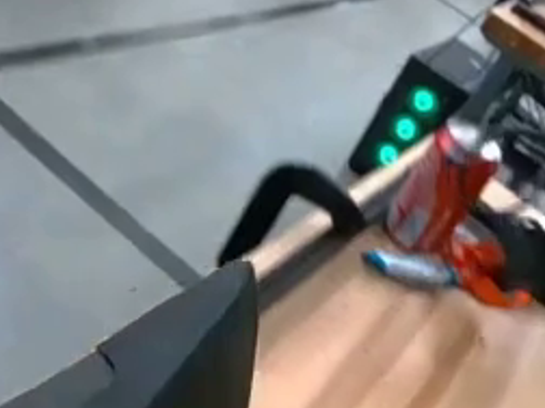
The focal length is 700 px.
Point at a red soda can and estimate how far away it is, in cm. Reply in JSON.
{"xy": [448, 175], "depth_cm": 63.0}
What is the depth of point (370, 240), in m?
0.66
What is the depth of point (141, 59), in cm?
247.0
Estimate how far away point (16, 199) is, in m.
1.68
